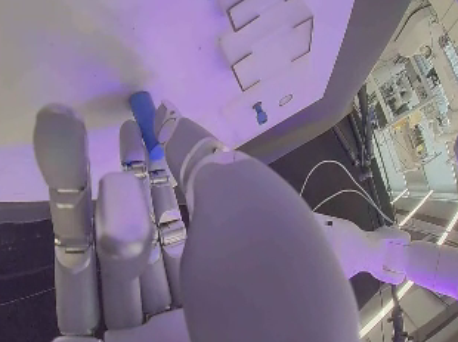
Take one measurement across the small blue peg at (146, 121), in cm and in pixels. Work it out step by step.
Actual size ≈ 3.8 cm
Opposite edges: (137, 92), (156, 148)
Apparent size = sqrt((156 - 137)^2 + (148 - 92)^2) = 59 px
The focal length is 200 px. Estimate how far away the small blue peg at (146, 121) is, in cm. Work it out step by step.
Depth = focal length * actual size / apparent size = 200 * 3.8 / 59 = 12.9 cm
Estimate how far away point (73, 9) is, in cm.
7.0
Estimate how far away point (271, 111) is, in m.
0.277
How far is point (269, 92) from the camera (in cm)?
22.5
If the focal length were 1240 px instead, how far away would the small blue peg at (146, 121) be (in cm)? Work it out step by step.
Depth = focal length * actual size / apparent size = 1240 * 3.8 / 59 = 79.9 cm
